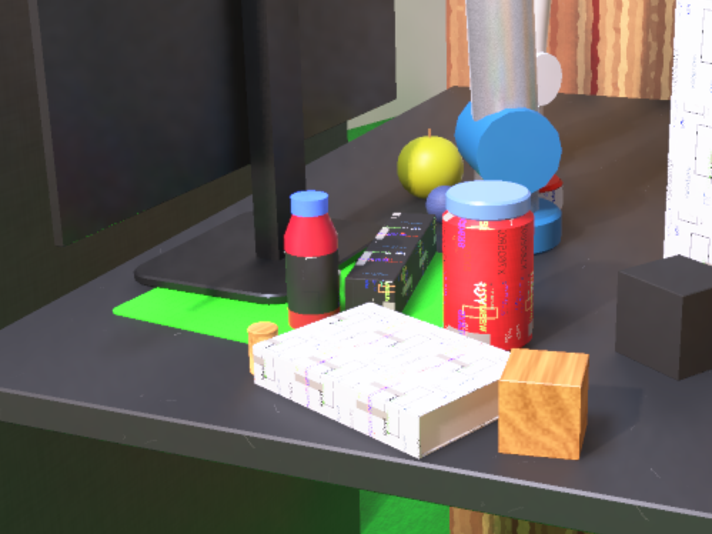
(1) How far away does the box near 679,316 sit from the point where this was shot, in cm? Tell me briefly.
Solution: Maybe 90.0 centimeters.
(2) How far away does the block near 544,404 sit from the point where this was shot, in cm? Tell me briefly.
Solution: Maybe 80.2 centimeters.
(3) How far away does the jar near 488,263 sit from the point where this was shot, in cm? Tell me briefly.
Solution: Maybe 94.1 centimeters.
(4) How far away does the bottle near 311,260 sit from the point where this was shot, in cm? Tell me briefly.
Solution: Maybe 100.8 centimeters.
